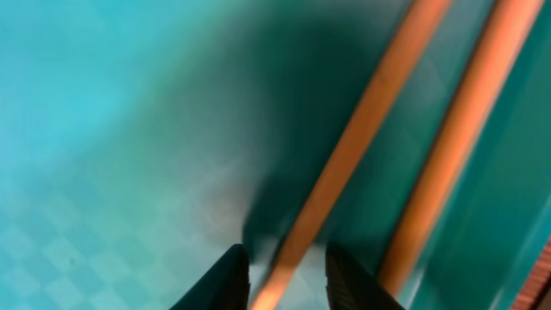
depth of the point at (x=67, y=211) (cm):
10.9
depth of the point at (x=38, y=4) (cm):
8.7
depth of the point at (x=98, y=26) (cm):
8.7
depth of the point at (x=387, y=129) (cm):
8.3
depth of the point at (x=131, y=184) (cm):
10.1
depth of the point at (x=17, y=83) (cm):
9.6
